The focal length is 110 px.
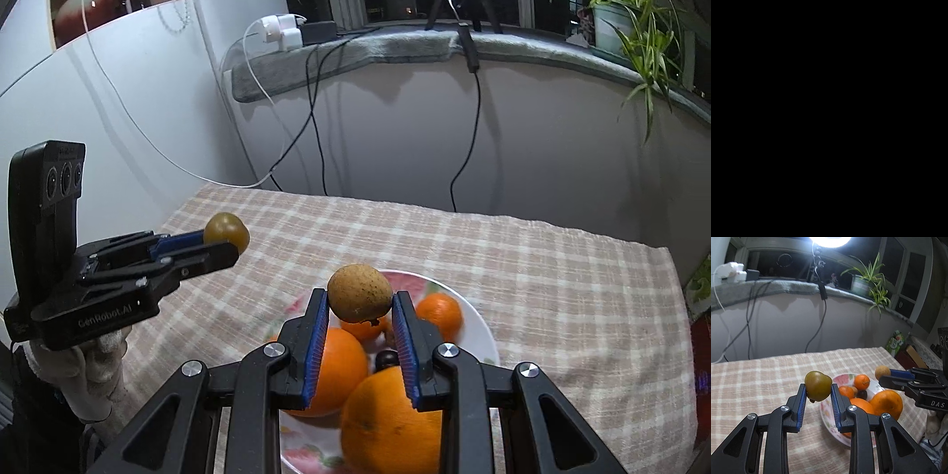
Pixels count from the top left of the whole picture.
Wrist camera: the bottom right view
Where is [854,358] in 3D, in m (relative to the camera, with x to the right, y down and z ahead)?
(0.086, 0.010, 0.385)

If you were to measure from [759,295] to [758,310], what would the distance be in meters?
0.05

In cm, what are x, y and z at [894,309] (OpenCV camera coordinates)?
(126.7, -86.5, 174.7)

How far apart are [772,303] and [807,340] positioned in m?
0.22

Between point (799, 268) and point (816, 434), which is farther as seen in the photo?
point (799, 268)

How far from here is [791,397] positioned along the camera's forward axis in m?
0.09

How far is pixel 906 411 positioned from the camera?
9.46 inches

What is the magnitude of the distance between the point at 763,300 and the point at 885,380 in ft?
1.29

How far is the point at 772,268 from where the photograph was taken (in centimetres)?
71.9

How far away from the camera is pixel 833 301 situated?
0.42 meters

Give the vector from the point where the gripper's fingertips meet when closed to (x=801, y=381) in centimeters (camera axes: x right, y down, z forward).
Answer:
(-5.1, 2.2, 11.6)

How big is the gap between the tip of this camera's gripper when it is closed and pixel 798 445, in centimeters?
11.5

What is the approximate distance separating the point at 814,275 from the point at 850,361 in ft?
1.14

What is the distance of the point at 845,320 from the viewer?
0.51 metres

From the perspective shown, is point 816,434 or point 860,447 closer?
point 860,447

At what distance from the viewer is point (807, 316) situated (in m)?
0.41

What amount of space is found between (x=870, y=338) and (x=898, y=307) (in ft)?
5.47

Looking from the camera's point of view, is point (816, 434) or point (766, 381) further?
point (766, 381)

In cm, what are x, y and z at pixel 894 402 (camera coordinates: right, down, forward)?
(12.0, 8.3, 16.5)

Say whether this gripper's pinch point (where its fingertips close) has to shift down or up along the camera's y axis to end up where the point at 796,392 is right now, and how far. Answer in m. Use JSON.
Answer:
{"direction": "down", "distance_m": 0.040}

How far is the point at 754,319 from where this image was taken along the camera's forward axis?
30.9 cm

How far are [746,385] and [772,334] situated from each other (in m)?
0.25

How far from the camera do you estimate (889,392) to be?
0.606ft

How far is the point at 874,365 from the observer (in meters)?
0.38

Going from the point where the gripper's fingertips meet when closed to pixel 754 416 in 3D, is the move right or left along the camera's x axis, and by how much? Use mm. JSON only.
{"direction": "left", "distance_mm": 39}

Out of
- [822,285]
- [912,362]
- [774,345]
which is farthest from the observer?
[912,362]

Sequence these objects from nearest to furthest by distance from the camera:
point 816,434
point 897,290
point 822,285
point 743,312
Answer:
point 816,434 < point 743,312 < point 822,285 < point 897,290
